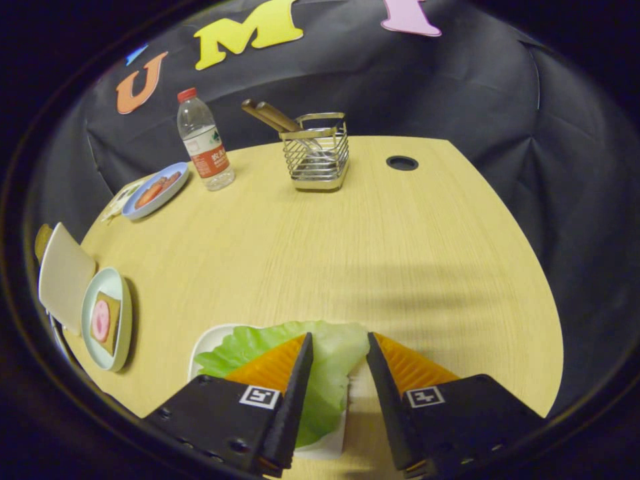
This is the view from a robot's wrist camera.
<question>Checking: how far is the spot at pixel (349, 287) from the white tray at (207, 343)?</question>
<answer>approximately 6.0 in</answer>
<question>Would you say the white tray at (207, 343) or the leafy greens at (327, 363) is farther from the camera?</question>
<answer>the white tray</answer>
<question>What's the length of the vector from the spot at pixel (454, 141) to the leafy greens at (327, 363)?</question>
<answer>approximately 28.3 in</answer>
<question>What's the as-the-crow-flies distance from the spot at pixel (513, 280) to the spot at pixel (360, 123)?</question>
<answer>approximately 23.1 in</answer>
